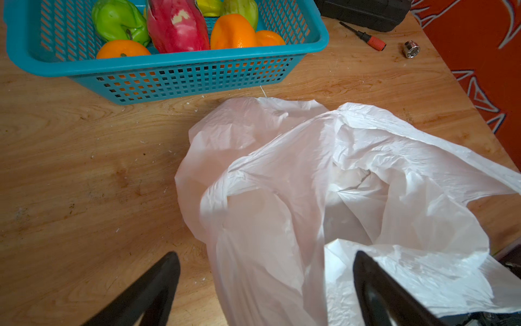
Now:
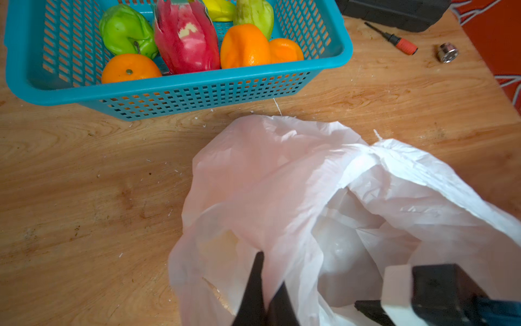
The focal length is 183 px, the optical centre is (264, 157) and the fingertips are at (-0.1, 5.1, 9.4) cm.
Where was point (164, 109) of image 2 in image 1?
[157, 92]
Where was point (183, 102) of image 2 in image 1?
[176, 85]
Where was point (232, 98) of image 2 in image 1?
[222, 83]
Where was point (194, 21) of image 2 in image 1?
[186, 8]
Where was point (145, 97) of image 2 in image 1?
[140, 77]
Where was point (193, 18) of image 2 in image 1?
[185, 6]
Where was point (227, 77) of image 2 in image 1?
[218, 56]
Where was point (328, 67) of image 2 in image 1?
[308, 51]
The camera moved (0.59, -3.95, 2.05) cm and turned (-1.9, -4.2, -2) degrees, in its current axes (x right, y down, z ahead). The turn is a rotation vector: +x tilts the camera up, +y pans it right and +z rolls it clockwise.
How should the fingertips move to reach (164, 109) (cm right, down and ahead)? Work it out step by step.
Same point in image 1: (157, 92)
Lens distortion: small, but non-square pixels can throw off triangulation
Depth ≈ 24.9 cm
Right of the camera ≈ -13.7 cm
Down from the camera ≈ -6.1 cm
From the fingertips = (right, down, depth) − fingertips = (-13.7, -6.1, 24.9) − (-0.1, 5.1, 9.4) = (-13.6, -11.2, 15.5) cm
Between the fingers? no
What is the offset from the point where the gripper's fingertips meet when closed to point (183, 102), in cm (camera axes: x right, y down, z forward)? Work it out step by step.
Same point in image 1: (176, 85)
Lens distortion: small
Without the rotation = (176, 85) rotated by (1.9, 4.2, 2) degrees = (193, 78)
Parallax in y = 78 − 102 = -24 px
Pixels from centre = 78 − 157 = -79 px
Depth = (focal length × move down − pixels from centre × move ahead) ÷ parallax = (183 × (-3.95) − (-79) × 2.05) ÷ (-24) = (-722.85 − (-161.95)) ÷ (-24) = -560.9 ÷ (-24) = 23.4 cm
Right of the camera ≈ -10.3 cm
Down from the camera ≈ -6.5 cm
From the fingertips = (right, down, depth) − fingertips = (-10.3, -6.5, 23.4) − (-0.1, 5.1, 9.4) = (-10.2, -11.6, 14.0) cm
Between the fingers? no
